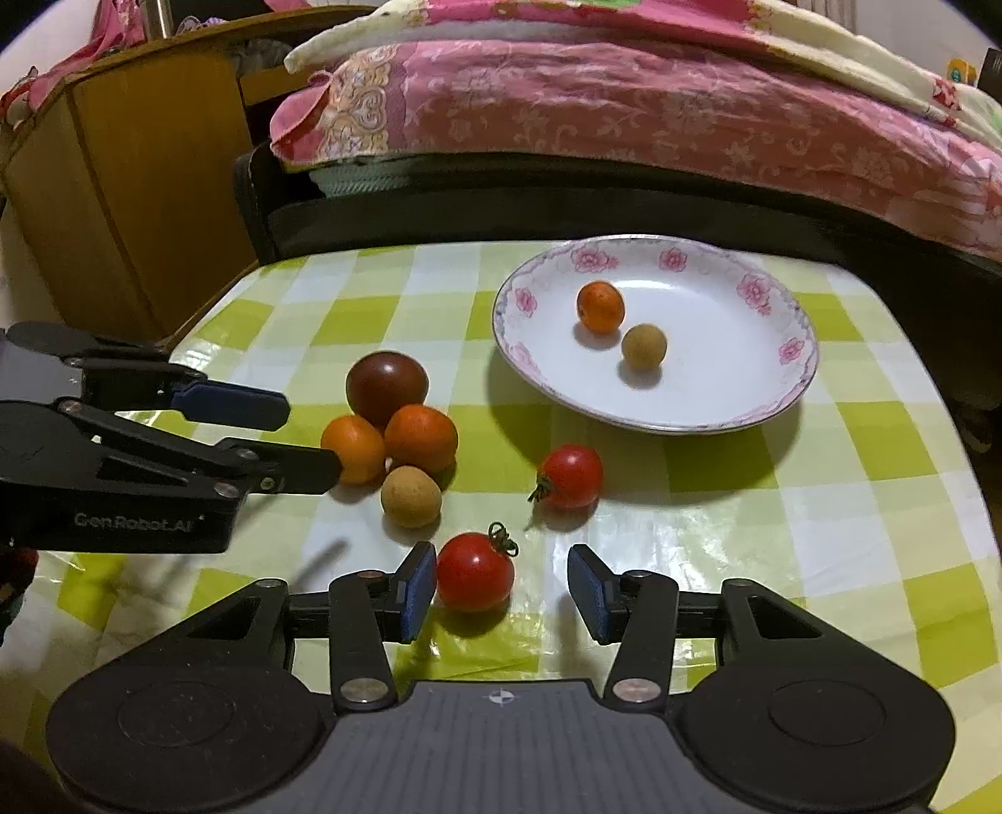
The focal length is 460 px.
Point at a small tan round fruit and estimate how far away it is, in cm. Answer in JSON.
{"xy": [412, 498], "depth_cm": 18.7}
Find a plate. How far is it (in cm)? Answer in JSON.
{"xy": [743, 345], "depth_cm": 24.1}
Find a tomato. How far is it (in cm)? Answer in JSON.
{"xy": [475, 572], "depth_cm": 15.0}
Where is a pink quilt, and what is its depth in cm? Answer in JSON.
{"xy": [694, 108], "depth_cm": 25.3}
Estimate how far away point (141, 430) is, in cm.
10.6
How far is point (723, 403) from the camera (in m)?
0.216
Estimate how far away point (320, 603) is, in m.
0.087
